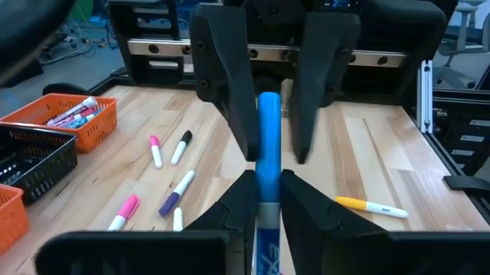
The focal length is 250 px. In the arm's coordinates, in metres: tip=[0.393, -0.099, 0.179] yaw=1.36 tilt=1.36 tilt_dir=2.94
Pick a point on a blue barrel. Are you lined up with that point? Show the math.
Blue barrel: pixel (268, 145)
Spot straight below the gripper: (269, 182)
Gap right in the picture ≈ -0.001 m
Gap up in the picture ≈ 0.004 m
Picture right, in the arm's axes = (cos(yaw), sin(yaw)) = (cos(1.36), sin(1.36)) = (0.209, 0.978)
Picture up, in the arm's axes = (-sin(yaw), cos(yaw)) = (-0.978, 0.209)
Move = gap right · picture right + gap up · picture up = -0.001 · (0.209, 0.978) + 0.004 · (-0.978, 0.209) = (-0.004, 0.000) m
Goal = tip + move = (0.393, -0.099) + (-0.004, 0.000) = (0.389, -0.099) m
Length of the move = √((-0.004)² + 0.000²) = 0.004 m
Lined up (within 0.02 m)? 0.004 < 0.02, so yes
